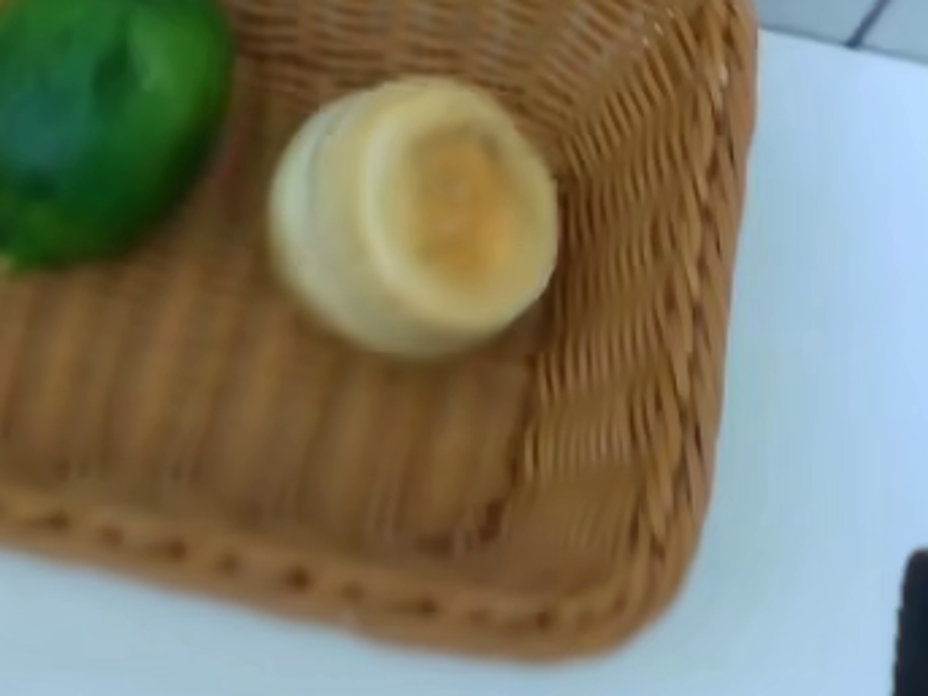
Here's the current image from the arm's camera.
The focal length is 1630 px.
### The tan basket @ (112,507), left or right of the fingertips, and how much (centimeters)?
left 4.2cm

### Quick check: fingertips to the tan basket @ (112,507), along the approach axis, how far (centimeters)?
19.3cm

